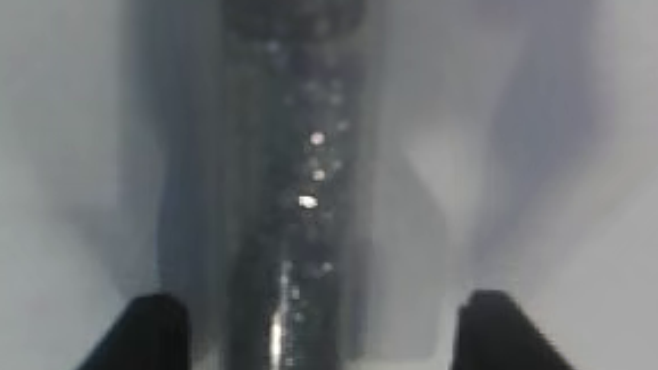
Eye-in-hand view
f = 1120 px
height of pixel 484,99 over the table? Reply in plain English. It's 0.0 cm up.
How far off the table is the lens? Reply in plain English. It's 10.8 cm up.
